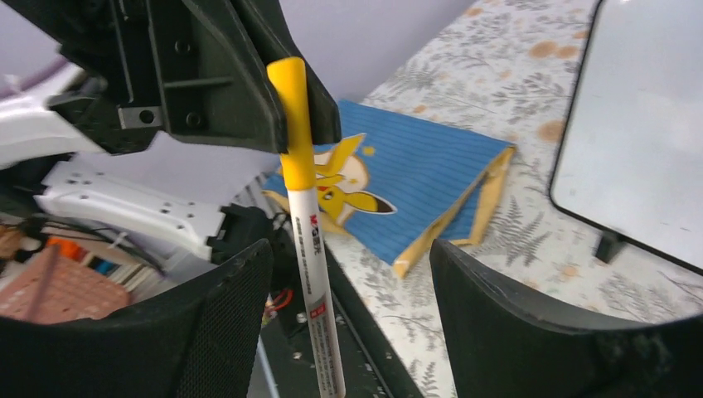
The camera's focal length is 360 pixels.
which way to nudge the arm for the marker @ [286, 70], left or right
Left.
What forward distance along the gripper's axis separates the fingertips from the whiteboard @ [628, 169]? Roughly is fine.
0.14 meters.
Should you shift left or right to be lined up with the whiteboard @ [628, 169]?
Right.
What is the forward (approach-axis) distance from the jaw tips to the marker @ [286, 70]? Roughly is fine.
0.02 meters.
